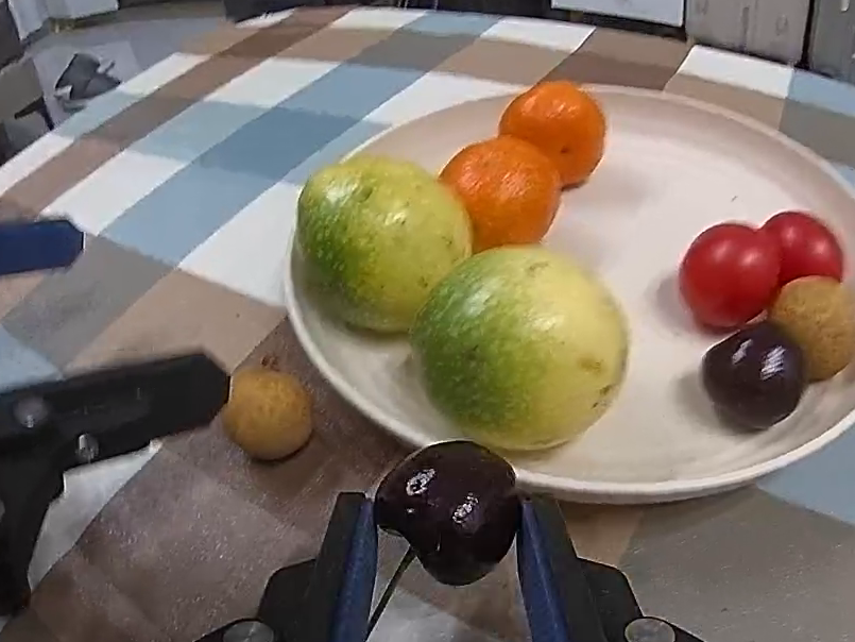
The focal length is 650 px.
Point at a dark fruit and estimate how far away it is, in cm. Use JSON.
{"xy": [451, 500], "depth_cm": 11.3}
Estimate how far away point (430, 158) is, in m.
0.251
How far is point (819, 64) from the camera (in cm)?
118.8
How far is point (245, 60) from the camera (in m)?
0.412
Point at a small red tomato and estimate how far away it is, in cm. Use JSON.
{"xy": [729, 274], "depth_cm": 16.9}
